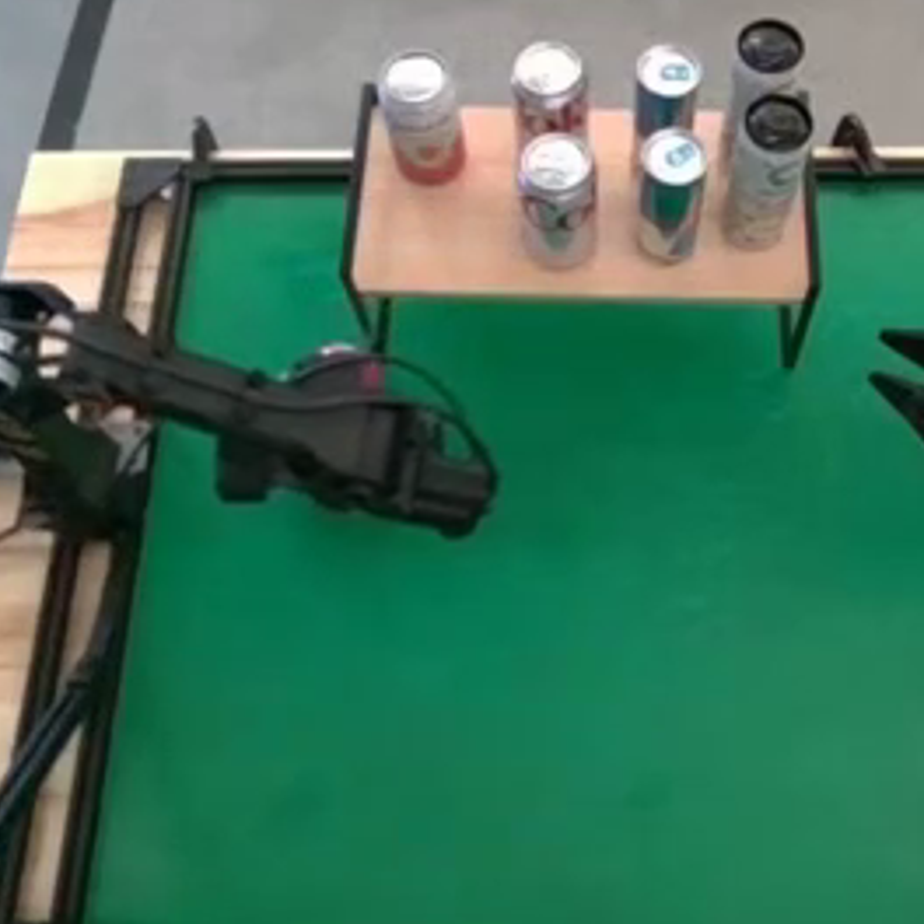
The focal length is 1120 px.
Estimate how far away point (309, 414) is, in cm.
74.2
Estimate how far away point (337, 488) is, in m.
0.756
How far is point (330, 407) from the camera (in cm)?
75.0
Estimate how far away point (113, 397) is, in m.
0.675
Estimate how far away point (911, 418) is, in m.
0.871
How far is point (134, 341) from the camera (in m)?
0.688
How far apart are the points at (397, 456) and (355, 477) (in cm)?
3.4
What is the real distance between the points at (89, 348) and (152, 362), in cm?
3.7
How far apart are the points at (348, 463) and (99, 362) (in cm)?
16.9
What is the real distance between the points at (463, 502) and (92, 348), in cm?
29.1
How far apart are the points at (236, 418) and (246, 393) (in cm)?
1.8
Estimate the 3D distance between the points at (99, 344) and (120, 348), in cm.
1.2
